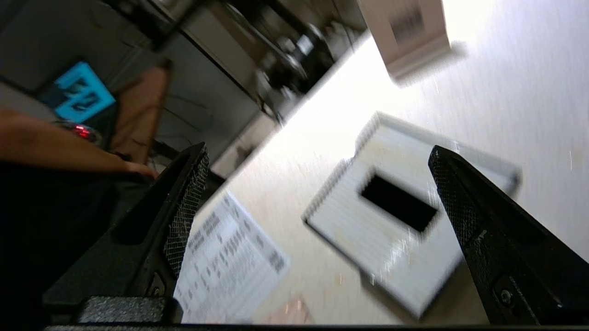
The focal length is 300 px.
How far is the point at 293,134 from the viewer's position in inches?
22.06

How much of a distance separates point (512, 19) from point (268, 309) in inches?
21.82

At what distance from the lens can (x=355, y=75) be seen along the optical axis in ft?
1.78

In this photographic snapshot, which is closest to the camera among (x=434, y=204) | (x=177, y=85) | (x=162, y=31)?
(x=434, y=204)

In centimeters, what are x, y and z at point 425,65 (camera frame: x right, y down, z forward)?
(20.6, -16.5, 47.6)

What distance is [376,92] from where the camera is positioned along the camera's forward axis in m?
0.51

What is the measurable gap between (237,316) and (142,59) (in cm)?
121.2

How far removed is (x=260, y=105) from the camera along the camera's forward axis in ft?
6.07

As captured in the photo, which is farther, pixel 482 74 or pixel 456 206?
pixel 482 74

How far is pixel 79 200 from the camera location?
23.85 inches

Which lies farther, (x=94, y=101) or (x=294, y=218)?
(x=94, y=101)

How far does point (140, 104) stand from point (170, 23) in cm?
33.9

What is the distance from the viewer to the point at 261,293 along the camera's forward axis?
457 mm

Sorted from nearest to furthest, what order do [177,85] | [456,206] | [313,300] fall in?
[456,206] → [313,300] → [177,85]

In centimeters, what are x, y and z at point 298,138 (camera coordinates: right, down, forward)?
(0.4, -5.5, 55.1)

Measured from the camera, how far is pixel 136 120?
101.7 cm

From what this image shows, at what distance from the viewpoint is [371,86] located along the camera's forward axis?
20.25 inches

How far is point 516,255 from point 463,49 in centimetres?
47.4

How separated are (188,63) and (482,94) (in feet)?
4.93

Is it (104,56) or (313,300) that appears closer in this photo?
(313,300)

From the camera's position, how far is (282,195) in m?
0.51

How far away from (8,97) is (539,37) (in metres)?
1.60

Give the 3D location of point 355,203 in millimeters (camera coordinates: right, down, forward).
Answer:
(54, 33, 280)
